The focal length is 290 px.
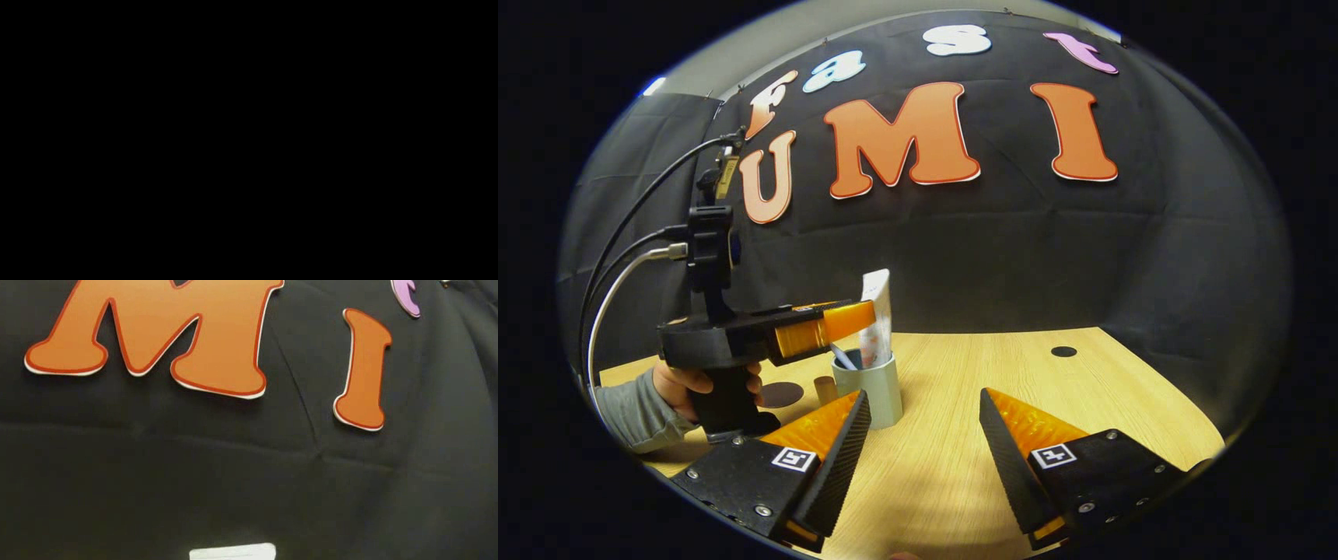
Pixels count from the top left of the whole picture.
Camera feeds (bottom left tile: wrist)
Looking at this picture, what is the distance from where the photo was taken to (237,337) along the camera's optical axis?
0.456 metres

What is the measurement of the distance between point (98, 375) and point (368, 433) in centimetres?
53.8

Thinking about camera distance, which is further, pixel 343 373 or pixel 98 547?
pixel 343 373

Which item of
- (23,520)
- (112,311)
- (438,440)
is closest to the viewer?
(23,520)

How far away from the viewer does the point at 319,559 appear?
515 millimetres

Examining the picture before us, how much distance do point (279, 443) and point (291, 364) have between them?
0.164 meters

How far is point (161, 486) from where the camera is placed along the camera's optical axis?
1.269 feet

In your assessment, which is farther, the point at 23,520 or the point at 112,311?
the point at 112,311

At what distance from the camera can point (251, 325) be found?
1.546ft

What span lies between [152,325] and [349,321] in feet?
1.394

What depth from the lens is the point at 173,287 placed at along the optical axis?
40.9cm

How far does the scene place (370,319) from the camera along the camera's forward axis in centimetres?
64.0

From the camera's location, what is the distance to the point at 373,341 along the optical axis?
636mm

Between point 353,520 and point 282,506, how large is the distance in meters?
0.211

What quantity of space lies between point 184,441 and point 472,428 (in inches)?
29.10

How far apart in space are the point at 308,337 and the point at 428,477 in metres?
0.511

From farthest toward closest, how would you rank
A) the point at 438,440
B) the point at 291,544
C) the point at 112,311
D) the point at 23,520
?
1. the point at 438,440
2. the point at 291,544
3. the point at 112,311
4. the point at 23,520

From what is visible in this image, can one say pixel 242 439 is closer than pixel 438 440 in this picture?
Yes

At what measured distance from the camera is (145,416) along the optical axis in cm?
38.3

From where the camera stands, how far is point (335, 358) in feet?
1.851

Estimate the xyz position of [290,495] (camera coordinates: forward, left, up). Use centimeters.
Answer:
(48.8, -7.5, -14.9)

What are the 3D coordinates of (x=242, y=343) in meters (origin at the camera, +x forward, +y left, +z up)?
(0.459, 0.010, 0.144)

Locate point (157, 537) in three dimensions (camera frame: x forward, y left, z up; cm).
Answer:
(37.3, 13.6, -19.3)
